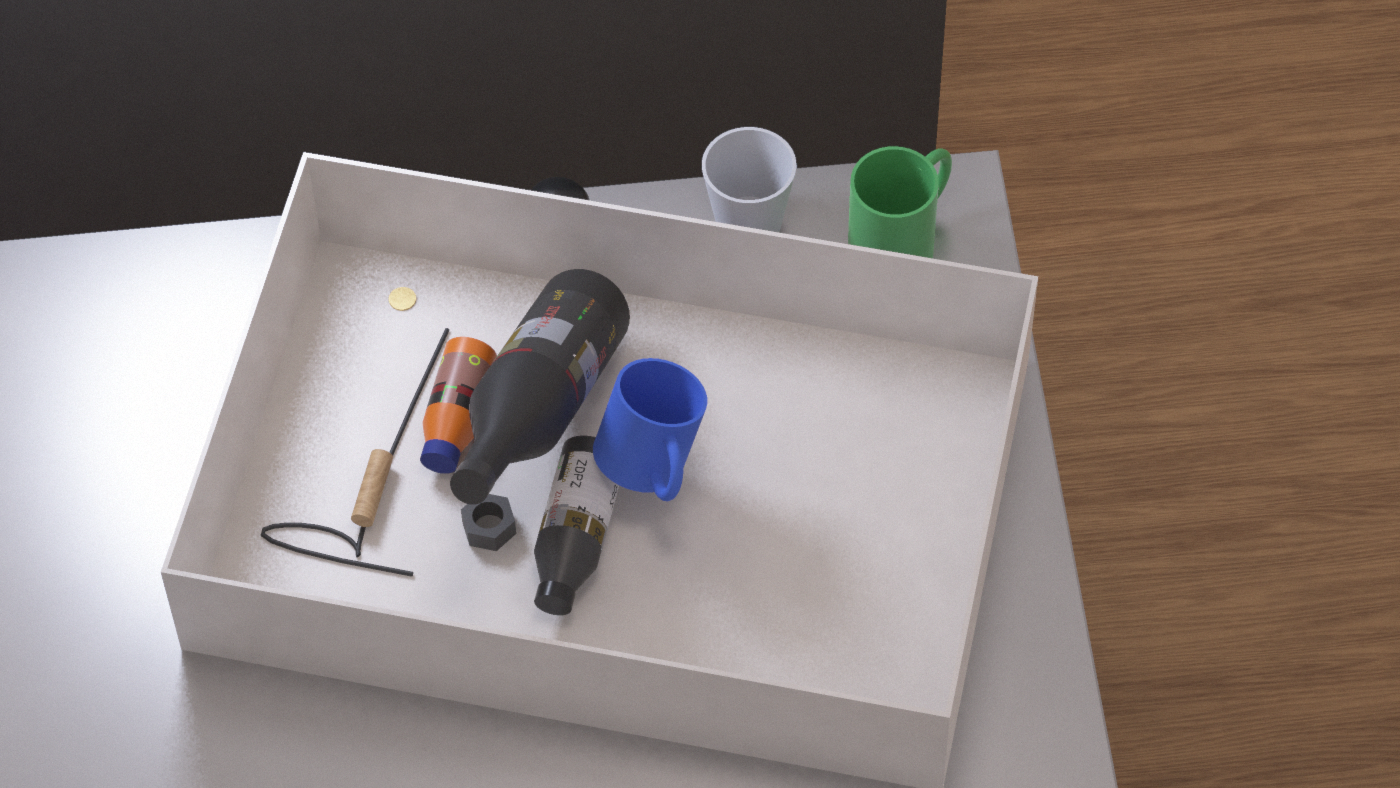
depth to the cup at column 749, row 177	3.03 meters
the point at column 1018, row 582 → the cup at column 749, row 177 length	0.43 meters
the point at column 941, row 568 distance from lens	2.85 meters
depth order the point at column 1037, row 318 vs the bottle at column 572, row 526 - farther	the point at column 1037, row 318
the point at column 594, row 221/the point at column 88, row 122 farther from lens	the point at column 88, row 122
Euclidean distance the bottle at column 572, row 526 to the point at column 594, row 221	0.26 meters
